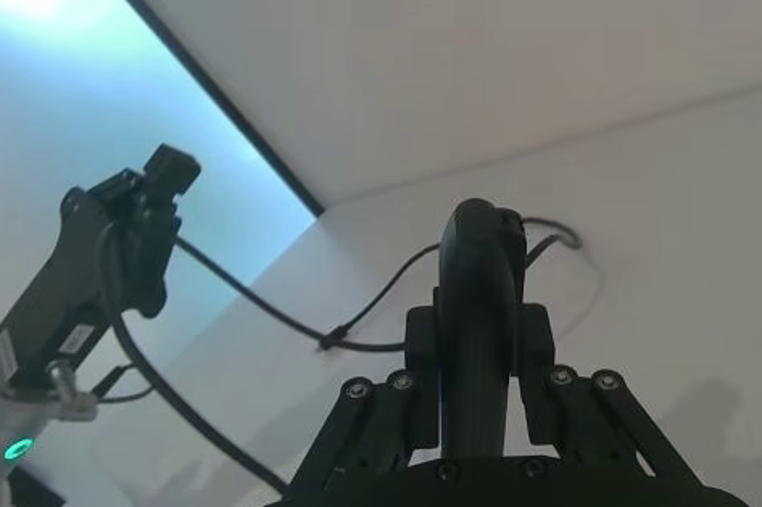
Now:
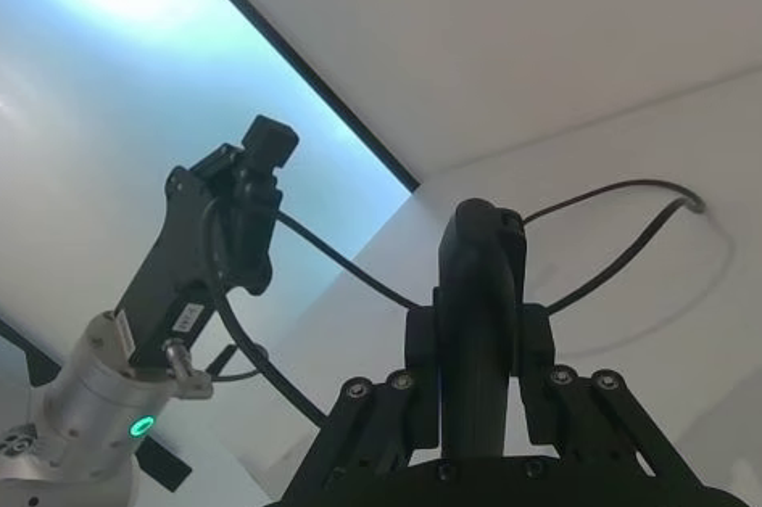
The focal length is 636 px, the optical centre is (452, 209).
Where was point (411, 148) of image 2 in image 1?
[317, 174]
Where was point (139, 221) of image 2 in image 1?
[21, 235]
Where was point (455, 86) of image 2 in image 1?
[361, 116]
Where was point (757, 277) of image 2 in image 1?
[620, 309]
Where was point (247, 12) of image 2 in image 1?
[154, 27]
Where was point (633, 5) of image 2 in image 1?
[528, 55]
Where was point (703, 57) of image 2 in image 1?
[588, 106]
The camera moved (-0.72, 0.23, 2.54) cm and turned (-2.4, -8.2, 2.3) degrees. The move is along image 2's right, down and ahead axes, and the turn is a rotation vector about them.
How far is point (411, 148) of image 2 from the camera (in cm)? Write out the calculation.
Match in image 1: (317, 174)
Lens distortion: small
Corrected for the turn = (317, 174) rotated by (2.4, 8.2, -2.3) degrees = (408, 152)
Disparity in y = 152 - 148 = 4 px, too small to triangulate
Depth by eye ≈ 92.6 cm
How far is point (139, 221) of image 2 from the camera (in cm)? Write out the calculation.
Match in image 1: (21, 235)
Lens distortion: small
Corrected for the turn = (21, 235) rotated by (2.4, 8.2, -2.3) degrees = (144, 221)
Disparity in x = 144 - 139 = 5 px, too small to triangulate
Depth by eye ≈ 112.7 cm
